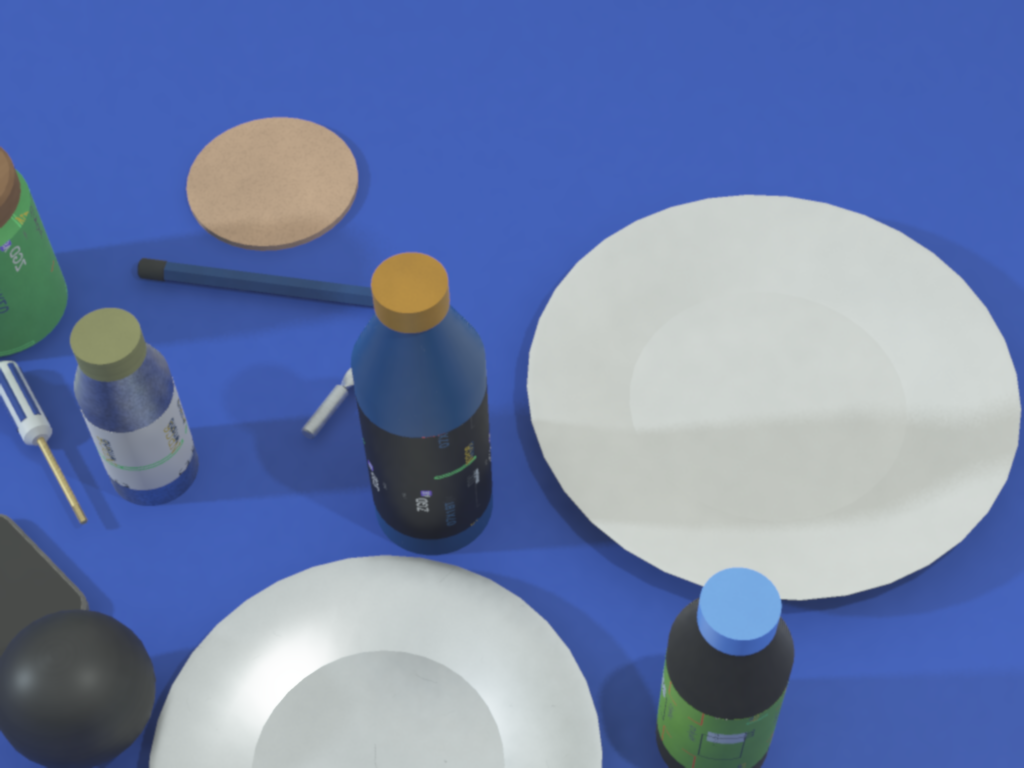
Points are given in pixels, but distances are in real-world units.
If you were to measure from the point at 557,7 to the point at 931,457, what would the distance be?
36.3 cm

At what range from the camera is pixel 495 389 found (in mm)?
815

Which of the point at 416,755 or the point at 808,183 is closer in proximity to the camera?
the point at 416,755

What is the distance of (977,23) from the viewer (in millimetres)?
955

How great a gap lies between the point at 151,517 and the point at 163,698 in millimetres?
93

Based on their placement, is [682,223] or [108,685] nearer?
[108,685]

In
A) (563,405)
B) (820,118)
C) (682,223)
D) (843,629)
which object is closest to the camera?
(843,629)

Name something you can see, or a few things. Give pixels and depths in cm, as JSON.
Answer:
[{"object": "ball", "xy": [75, 689], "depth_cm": 65.9}, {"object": "pencil", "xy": [254, 282], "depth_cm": 84.3}]

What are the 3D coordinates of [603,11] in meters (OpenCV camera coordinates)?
(0.054, -0.219, 0.966)

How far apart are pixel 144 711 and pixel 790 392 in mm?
341

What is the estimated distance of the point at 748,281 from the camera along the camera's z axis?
84.3cm

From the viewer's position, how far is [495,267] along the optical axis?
858 millimetres

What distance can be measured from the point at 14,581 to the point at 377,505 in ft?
0.553

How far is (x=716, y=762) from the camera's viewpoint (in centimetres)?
67.1

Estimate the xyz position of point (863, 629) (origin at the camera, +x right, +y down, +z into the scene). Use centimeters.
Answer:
(15.8, 11.0, 73.7)

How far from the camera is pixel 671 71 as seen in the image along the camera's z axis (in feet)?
3.075

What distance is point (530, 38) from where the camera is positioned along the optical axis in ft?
3.131

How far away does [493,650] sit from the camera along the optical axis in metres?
0.723
